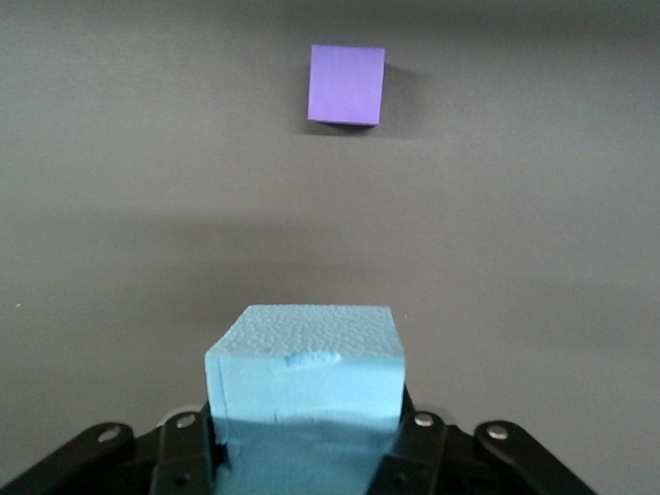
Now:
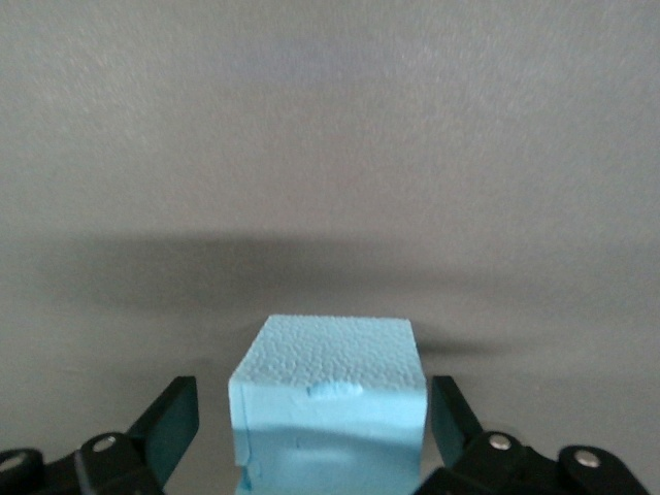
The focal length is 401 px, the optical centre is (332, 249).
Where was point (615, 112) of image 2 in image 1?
[440, 199]
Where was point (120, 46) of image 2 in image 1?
[258, 168]
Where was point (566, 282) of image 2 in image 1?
[424, 260]
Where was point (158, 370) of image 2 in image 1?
[264, 291]
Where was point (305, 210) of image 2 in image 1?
[326, 230]
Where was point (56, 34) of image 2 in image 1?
[234, 163]
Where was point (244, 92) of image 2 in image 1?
[304, 186]
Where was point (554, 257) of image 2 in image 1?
[419, 251]
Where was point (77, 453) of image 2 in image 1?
on the gripper
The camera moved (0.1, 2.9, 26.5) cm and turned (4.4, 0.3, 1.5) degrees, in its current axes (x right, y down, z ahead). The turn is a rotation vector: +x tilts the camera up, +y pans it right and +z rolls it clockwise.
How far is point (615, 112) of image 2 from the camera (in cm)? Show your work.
In image 1: (440, 199)
Lens distortion: small
Corrected for the turn = (440, 199) rotated by (-4.4, -0.3, -1.5) degrees = (436, 227)
Shift in x = 436 − 615 = -179 px
Pixels from centre = 436 − 332 = 104 px
Depth = (focal length × move right − pixels from centre × move ahead) / shift = (401 × 0.1 − 104 × 26.5) / (-179) = (40.1 − 2756) / (-179) = -2715.9 / (-179) = 15.2 cm
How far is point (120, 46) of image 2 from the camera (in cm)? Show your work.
In image 1: (258, 168)
Lens distortion: small
Corrected for the turn = (258, 168) rotated by (-4.4, -0.3, -1.5) degrees = (255, 202)
Shift in y = 202 − 46 = 156 px
Pixels from centre = 202 − 249 = -47 px
Depth = (focal length × move down − pixels from centre × move ahead) / shift = (401 × 2.9 − (-47) × 26.5) / 156 = (1162.9 − (-1245.5)) / 156 = 2408.4 / 156 = 15.4 cm
